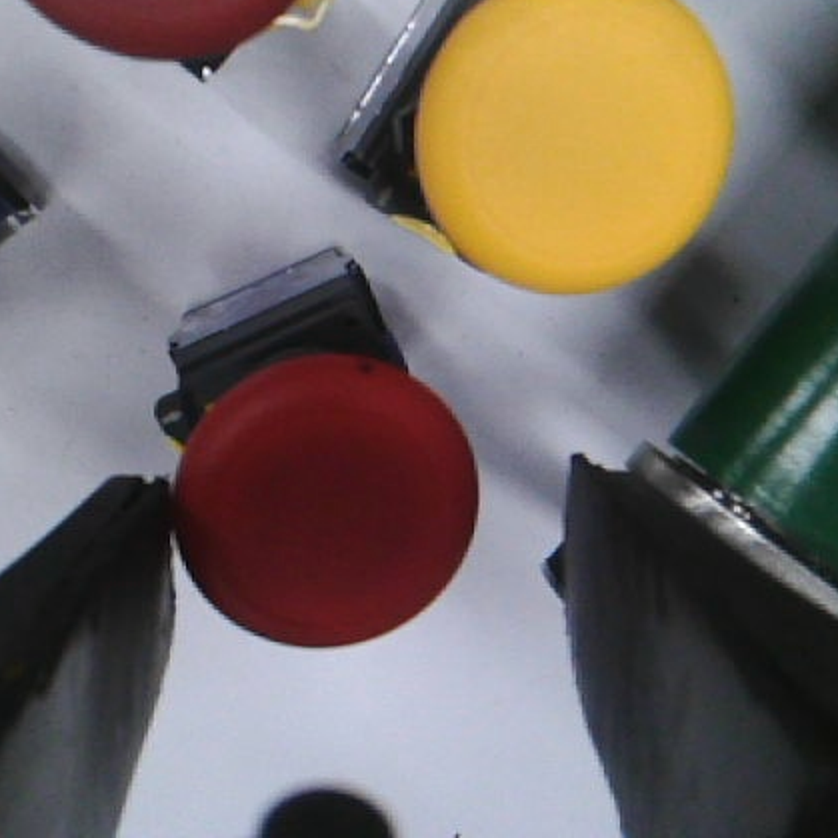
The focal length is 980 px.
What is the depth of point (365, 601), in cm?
12.4
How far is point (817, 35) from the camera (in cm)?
19.5
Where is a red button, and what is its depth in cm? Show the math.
Pixel: (329, 477)
Edges: (177, 500), (477, 500)
Size in pixels = 477 - 177 = 300 px
Physical size ≈ 3.7 cm
Depth = focal length * physical size / size in pixels = 980 * 3.7 / 300 = 12.1 cm
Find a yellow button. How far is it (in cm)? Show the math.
Pixel: (577, 117)
Edges: (417, 131), (731, 131)
Size in pixels = 731 - 417 = 314 px
Physical size ≈ 3.7 cm
Depth = focal length * physical size / size in pixels = 980 * 3.7 / 314 = 11.5 cm
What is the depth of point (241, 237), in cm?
18.8
